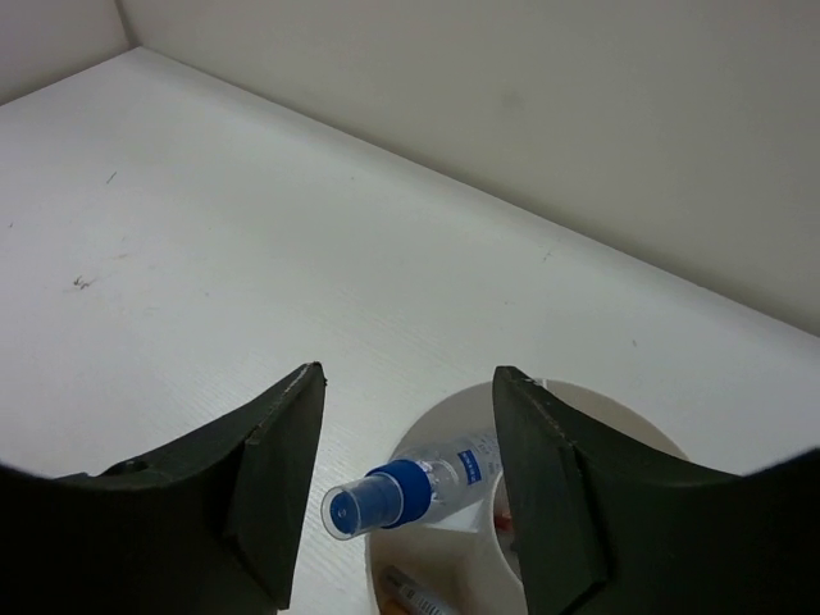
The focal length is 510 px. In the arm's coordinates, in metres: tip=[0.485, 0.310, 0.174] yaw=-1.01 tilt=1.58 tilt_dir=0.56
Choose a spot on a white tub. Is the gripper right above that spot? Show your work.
White tub: at (449, 424)
Going straight down, the gripper lands at: (387, 546)
Offset right in the picture ≈ 0.024 m
Offset up in the picture ≈ 0.027 m
Picture right, in the arm's axes = (cos(yaw), sin(yaw)) = (cos(-1.01), sin(-1.01)) = (0.532, -0.847)
Picture up, in the arm's axes = (-sin(yaw), cos(yaw)) = (0.847, 0.532)
Move = offset right · picture right + offset up · picture up = 0.024 · (0.532, -0.847) + 0.027 · (0.847, 0.532) = (0.036, -0.006) m
Goal = tip + move = (0.485, 0.310) + (0.036, -0.006) = (0.521, 0.304) m
Distance to move = √(0.036² + (-0.006)²) = 0.036 m
Lined up (within 0.02 m)? 0.036 ≥ 0.02, so no
